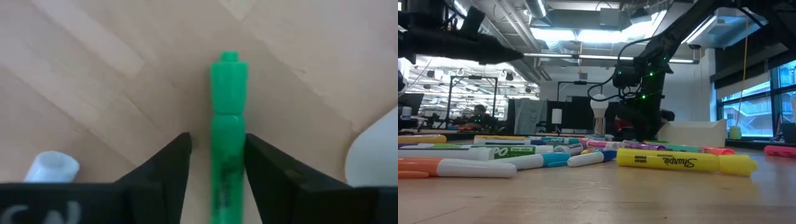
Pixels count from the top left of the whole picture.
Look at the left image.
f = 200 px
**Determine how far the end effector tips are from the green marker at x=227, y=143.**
16 mm

